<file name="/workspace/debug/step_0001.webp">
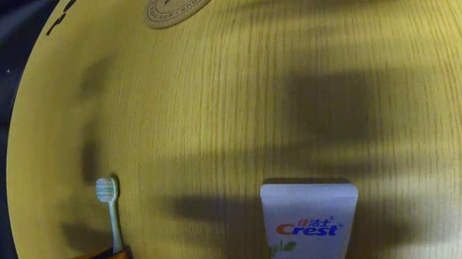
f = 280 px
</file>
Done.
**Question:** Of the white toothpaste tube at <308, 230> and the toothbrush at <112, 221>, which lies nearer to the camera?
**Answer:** white toothpaste tube

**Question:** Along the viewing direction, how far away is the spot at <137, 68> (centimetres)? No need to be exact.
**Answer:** 24

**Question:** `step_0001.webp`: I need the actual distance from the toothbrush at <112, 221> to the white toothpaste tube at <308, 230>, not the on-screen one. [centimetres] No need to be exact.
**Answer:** 18

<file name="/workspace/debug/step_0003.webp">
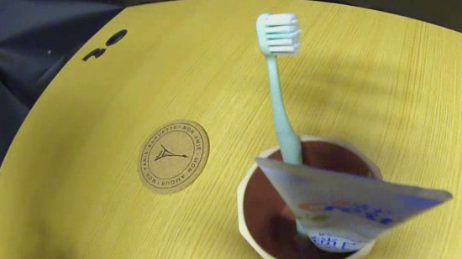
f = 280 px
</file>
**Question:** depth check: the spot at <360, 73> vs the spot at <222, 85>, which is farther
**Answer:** spot at <222, 85>

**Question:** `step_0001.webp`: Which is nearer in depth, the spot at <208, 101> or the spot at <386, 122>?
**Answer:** spot at <386, 122>

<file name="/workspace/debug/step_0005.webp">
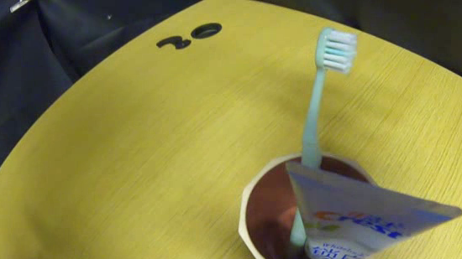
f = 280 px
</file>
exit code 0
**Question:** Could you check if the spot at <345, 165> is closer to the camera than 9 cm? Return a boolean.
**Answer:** False

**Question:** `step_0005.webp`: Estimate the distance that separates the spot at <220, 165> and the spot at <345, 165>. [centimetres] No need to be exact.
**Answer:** 14

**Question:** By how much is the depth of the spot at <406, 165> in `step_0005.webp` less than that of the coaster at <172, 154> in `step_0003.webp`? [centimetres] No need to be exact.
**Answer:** 7

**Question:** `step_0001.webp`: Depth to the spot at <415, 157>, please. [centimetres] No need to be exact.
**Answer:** 12

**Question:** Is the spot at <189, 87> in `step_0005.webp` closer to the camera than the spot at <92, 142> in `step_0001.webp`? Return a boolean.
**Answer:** False

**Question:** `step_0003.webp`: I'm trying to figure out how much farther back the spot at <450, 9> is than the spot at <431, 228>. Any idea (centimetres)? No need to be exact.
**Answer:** 7

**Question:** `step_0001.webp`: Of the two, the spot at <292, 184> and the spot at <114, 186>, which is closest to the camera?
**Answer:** spot at <292, 184>

